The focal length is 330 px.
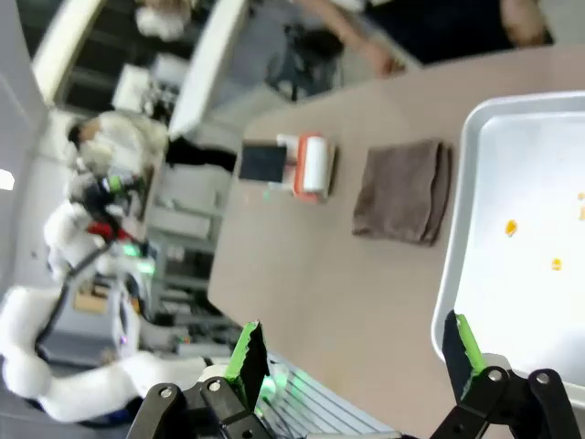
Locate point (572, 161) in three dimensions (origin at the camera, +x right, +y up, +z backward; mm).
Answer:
(339, 81, -287)

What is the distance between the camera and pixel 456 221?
0.39m

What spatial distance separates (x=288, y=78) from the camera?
2016mm

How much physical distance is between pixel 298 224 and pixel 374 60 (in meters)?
0.41

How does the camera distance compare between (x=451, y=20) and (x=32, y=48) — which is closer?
(x=451, y=20)

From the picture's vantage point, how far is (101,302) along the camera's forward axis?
2777mm

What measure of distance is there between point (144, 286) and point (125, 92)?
11.735 feet

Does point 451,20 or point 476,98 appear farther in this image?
point 451,20

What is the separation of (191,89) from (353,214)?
5.346 feet

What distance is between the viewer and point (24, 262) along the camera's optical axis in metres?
4.21

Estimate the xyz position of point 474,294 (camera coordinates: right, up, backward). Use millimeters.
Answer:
(237, -82, -373)

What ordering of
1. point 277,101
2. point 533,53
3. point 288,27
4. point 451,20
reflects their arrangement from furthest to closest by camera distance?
point 277,101 > point 288,27 > point 451,20 > point 533,53

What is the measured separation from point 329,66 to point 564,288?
7.180ft

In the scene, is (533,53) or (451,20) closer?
(533,53)

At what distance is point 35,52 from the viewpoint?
377.9 cm

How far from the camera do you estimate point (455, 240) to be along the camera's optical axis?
15.37 inches

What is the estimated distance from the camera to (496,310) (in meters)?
0.34

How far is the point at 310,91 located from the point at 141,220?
142.2 centimetres

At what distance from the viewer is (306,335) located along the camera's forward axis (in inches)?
24.04

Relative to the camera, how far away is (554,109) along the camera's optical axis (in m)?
0.31

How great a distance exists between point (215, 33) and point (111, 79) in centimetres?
439.2

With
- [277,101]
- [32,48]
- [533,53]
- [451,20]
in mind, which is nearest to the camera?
[533,53]

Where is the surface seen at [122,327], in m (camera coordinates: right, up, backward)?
(-1.355, -0.811, -2.447)
